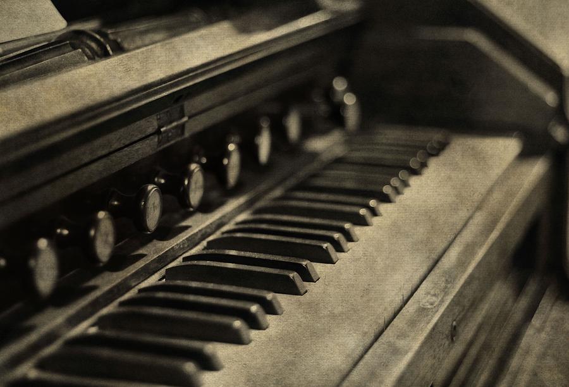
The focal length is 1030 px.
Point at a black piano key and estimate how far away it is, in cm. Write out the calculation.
Pixel: (150, 346)
Edges: (66, 341), (220, 360)
Size in pixels = sqrt((220 - 66)**2 + (360 - 341)**2) = 155 px
Real size ~ 7.3 cm
Depth = focal length * real size / size in pixels = 1030 * 7.3 / 155 = 48.5 cm
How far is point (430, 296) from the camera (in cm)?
57.1
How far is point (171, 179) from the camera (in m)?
0.605
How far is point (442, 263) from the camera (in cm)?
60.9
